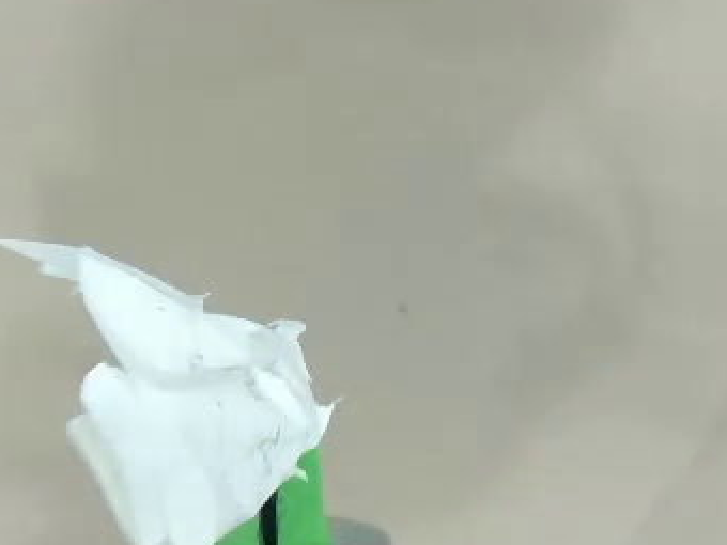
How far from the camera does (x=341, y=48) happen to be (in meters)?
0.192

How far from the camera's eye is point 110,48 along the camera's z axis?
7.36 inches

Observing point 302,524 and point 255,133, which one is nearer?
point 302,524

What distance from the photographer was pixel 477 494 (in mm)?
264

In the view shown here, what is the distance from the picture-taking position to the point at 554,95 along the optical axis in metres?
0.201

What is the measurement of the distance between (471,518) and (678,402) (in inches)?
3.34

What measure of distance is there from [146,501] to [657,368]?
18.6 centimetres

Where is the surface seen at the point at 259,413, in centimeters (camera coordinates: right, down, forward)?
(-1.7, 2.3, 12.3)

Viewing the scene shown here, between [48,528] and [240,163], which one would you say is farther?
[48,528]

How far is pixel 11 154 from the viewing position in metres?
0.198

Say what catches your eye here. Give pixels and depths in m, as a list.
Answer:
- paper (193, 434): 0.119 m

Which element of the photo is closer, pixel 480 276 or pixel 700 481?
pixel 480 276

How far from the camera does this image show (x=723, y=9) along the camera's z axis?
0.192 meters

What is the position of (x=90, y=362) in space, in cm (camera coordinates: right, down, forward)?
(-8.4, 2.8, 23.0)

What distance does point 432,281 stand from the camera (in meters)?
0.224

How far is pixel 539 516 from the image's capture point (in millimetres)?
272

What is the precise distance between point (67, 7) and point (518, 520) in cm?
22.6

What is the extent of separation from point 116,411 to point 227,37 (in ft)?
0.355
